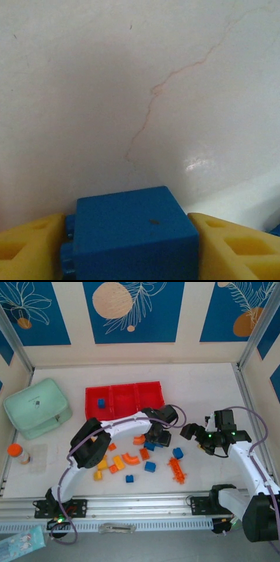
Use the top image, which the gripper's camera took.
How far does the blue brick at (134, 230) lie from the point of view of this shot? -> 0.073 metres
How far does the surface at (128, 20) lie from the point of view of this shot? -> 0.079 metres
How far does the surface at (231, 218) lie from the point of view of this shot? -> 0.113 metres
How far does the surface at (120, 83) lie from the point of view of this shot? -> 0.084 metres
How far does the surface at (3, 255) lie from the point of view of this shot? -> 0.067 metres
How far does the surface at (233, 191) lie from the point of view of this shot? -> 0.108 metres
